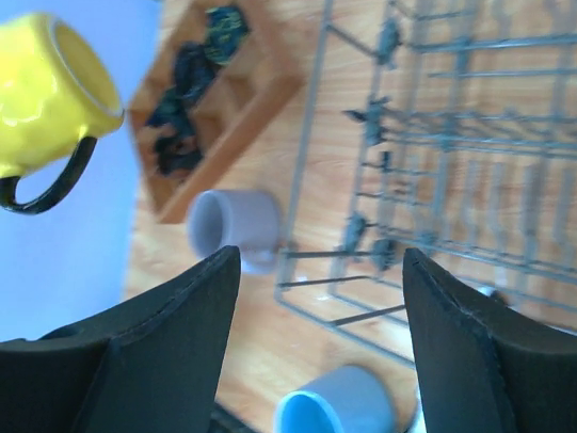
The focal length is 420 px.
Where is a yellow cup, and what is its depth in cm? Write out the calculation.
Pixel: (60, 101)
Opposite edges: (61, 21), (61, 198)
Size in the image = 198 - 21 = 177 px
True size ≈ 11.2 cm
Distance from the camera = focal length × true size / size in the image = 420 × 11.2 / 177 = 26.6 cm
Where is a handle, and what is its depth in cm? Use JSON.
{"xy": [65, 181], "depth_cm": 25.8}
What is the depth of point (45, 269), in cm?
78.2
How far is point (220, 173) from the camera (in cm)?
64.8
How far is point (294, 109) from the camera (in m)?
0.568
